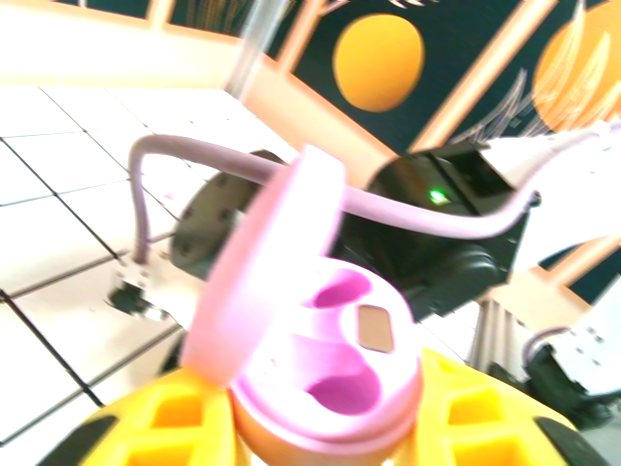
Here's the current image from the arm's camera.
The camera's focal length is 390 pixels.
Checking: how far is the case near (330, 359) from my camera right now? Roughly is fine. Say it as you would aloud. eight centimetres
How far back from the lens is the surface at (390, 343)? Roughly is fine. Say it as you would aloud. eight centimetres
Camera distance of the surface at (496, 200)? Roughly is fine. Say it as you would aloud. nineteen centimetres
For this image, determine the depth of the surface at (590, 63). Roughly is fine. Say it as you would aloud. sixty centimetres
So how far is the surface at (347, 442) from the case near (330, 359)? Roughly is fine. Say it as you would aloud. two centimetres
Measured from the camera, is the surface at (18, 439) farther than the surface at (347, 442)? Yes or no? yes
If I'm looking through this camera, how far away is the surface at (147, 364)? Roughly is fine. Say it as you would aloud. thirty-three centimetres
